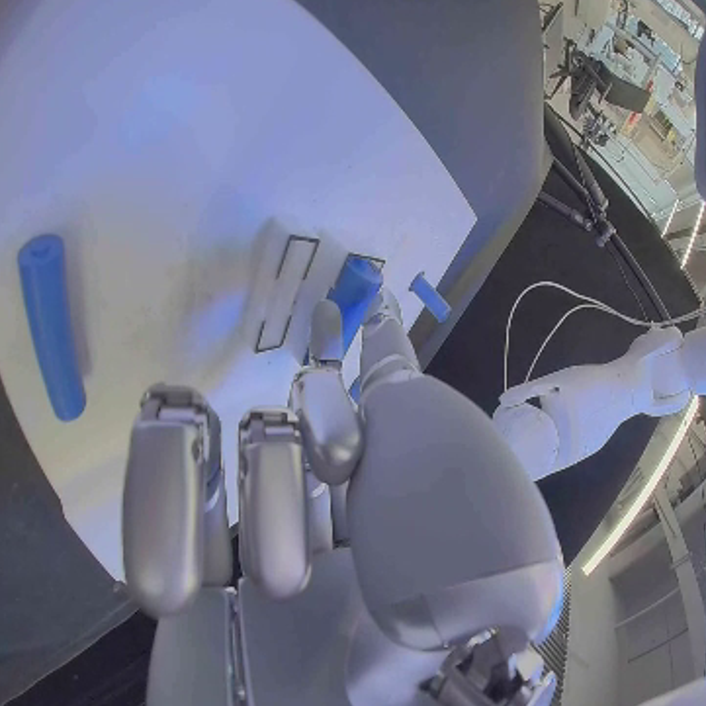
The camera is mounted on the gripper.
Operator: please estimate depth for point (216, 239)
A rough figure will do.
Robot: 9cm
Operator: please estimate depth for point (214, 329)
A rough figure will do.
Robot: 12cm
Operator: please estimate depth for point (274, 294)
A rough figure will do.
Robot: 12cm
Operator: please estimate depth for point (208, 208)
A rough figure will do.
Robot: 8cm
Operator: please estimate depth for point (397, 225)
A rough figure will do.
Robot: 18cm
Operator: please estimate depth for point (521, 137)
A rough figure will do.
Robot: 25cm
